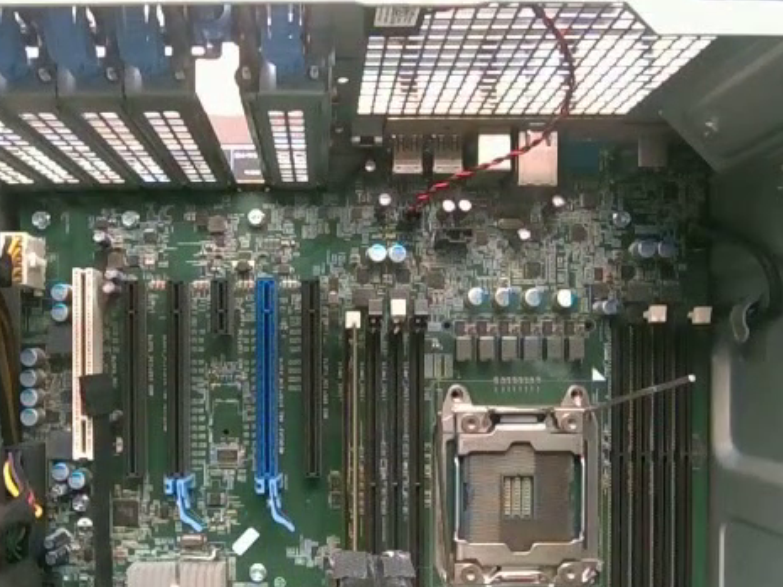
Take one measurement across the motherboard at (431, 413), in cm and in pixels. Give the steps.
True span ≈ 31.7 cm
Opposite edges: (24, 422), (706, 408)
Span in pixels = √((706 − 24)² + (422 − 408)²) = 682 px
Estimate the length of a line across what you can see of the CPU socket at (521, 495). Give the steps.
True span ≈ 7.8 cm
Opposite edges: (433, 495), (598, 495)
Span in pixels = 598 − 433 = 165 px
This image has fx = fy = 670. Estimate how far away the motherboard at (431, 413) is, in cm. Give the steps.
Distance from the camera = focal length × true span ÷ span in pixels = 670 × 31.7 ÷ 682 = 31.1 cm
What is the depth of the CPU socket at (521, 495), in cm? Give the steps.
Distance from the camera = focal length × true span ÷ span in pixels = 670 × 7.8 ÷ 165 = 31.7 cm
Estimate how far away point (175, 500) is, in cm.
30.9
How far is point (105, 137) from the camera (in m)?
0.236
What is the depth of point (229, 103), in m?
0.212
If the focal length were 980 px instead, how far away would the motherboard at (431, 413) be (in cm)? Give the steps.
Distance from the camera = focal length × true span ÷ span in pixels = 980 × 31.7 ÷ 682 = 45.6 cm
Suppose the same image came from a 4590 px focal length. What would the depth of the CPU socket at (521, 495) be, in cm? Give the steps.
Distance from the camera = focal length × true span ÷ span in pixels = 4590 × 7.8 ÷ 165 = 217.0 cm
